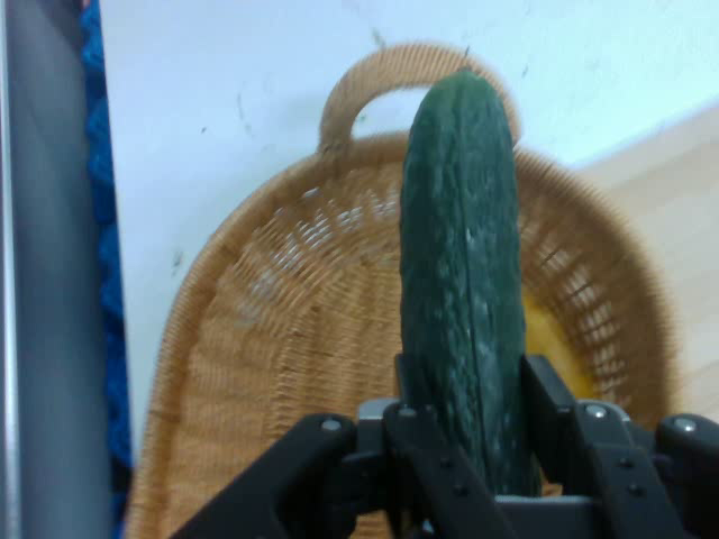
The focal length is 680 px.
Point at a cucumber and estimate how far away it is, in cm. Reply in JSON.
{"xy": [463, 259], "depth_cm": 16.6}
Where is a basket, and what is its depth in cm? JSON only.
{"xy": [269, 371], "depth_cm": 41.5}
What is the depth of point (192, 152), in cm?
49.8
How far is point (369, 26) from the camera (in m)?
0.507
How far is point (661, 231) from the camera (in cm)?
41.6
